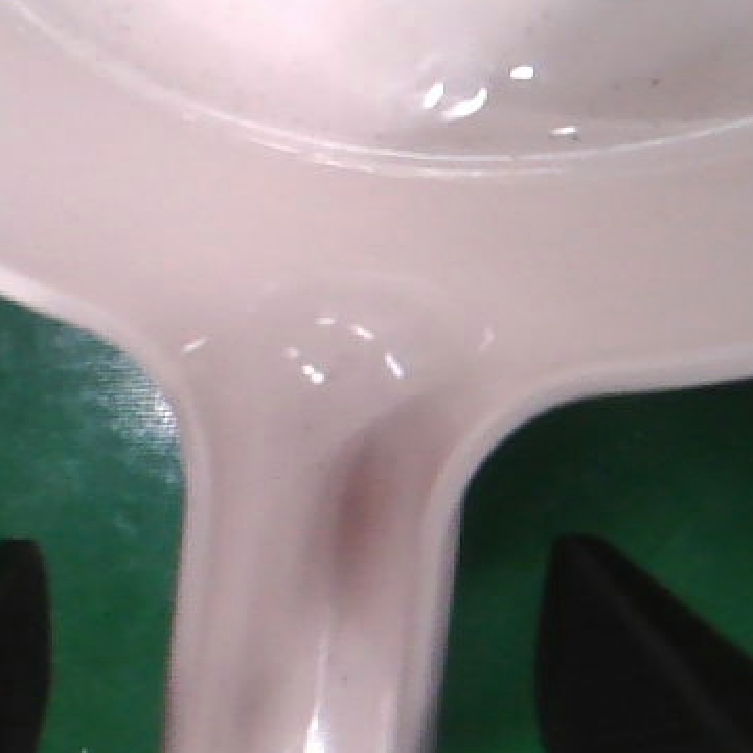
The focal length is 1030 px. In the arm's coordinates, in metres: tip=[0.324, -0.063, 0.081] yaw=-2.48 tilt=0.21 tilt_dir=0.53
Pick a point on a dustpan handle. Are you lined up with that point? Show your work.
Dustpan handle: pixel (300, 733)
Spot straight below the gripper: (305, 609)
Error right in the picture ≈ 0.001 m
Error up in the picture ≈ -0.006 m
Picture right, in the arm's axes = (cos(yaw), sin(yaw)) = (cos(-2.48), sin(-2.48)) = (-0.789, -0.614)
Picture up, in the arm's axes = (-sin(yaw), cos(yaw)) = (0.614, -0.789)
Move = error right * picture right + error up * picture up = 0.001 * (-0.789, -0.614) + (-0.006) * (0.614, -0.789) = (-0.004, 0.004) m
Target = tip + move = (0.324, -0.063) + (-0.004, 0.004) = (0.320, -0.059) m
Length of the move = sqrt((-0.004)^2 + 0.004^2) = 0.006 m
Lined up (within 0.02 m)? 0.006 < 0.02, so yes
